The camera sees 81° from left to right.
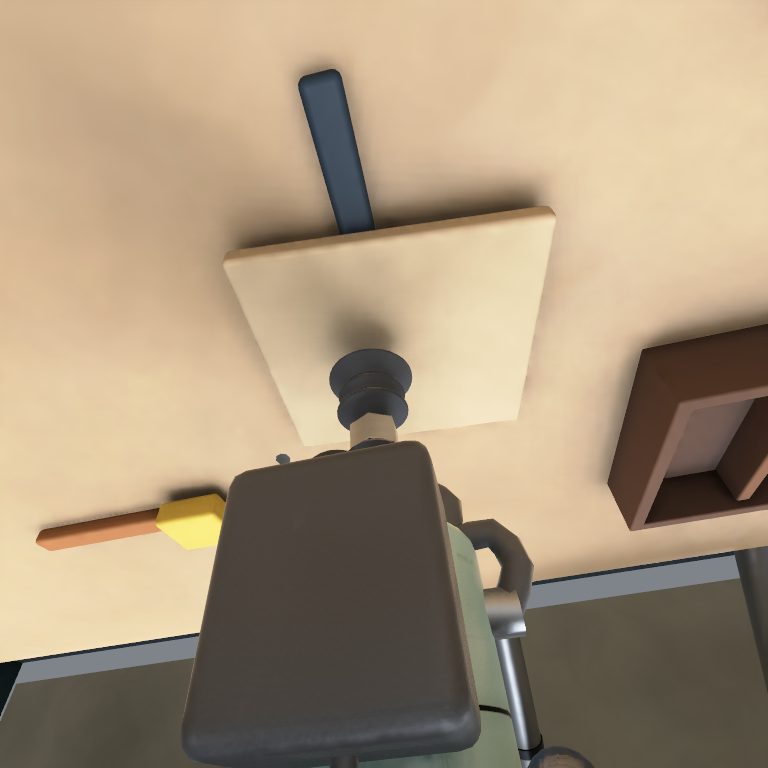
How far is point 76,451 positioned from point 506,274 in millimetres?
187

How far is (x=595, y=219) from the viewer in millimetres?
132

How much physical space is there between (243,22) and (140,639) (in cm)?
43.4

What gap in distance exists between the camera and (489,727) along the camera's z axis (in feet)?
0.214

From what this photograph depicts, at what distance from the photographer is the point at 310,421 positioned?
0.173 metres

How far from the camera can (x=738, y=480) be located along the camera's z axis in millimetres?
211

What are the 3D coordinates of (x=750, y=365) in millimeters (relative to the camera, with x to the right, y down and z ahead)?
(127, -6, 155)

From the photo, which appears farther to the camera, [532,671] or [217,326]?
[532,671]

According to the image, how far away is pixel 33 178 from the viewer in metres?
0.113

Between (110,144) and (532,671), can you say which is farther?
(532,671)

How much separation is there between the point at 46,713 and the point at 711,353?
14.790 feet

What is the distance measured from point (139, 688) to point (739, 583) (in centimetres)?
399.1

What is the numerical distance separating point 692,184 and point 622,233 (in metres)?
0.020

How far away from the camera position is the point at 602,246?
0.138 metres

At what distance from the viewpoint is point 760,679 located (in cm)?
244.1

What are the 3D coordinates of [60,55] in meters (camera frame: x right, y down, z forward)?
(-0.069, -0.070, 0.096)

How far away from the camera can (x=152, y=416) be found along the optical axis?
179 millimetres

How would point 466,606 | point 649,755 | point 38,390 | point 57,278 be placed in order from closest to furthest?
point 466,606
point 57,278
point 38,390
point 649,755

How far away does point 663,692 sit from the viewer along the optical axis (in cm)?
249.3

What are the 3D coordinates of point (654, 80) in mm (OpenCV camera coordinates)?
(65, -72, 107)

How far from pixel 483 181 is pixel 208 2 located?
7.3 cm

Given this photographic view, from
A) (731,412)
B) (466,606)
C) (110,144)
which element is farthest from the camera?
(731,412)
